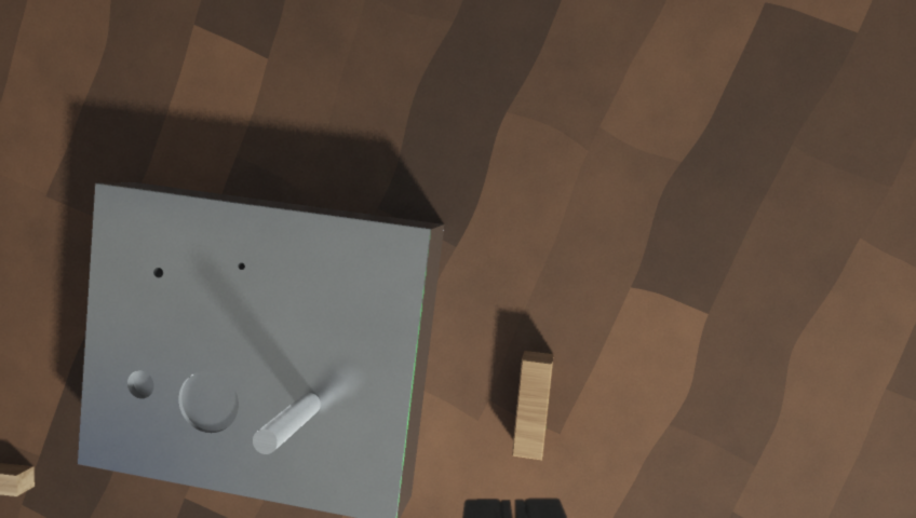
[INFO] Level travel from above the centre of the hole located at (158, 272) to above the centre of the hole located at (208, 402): 8 cm
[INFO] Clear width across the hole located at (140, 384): 2 cm
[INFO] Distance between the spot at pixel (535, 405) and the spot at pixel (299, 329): 15 cm
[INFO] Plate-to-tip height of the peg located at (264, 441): 7 cm
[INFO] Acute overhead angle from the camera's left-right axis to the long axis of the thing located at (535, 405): 85°
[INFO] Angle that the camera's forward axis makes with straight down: 11°
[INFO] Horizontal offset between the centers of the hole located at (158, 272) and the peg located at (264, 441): 12 cm
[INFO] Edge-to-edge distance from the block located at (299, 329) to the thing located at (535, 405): 6 cm
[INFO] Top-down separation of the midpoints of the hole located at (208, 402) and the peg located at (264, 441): 6 cm
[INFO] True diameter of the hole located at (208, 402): 4 cm
